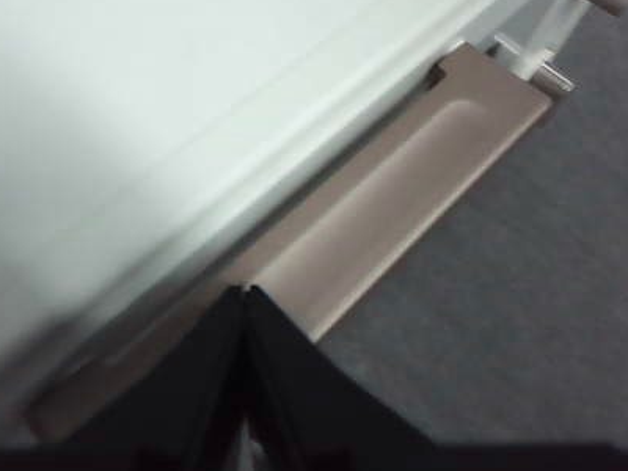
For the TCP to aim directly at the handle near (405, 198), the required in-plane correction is 33 millimeters right and 13 millimeters up.
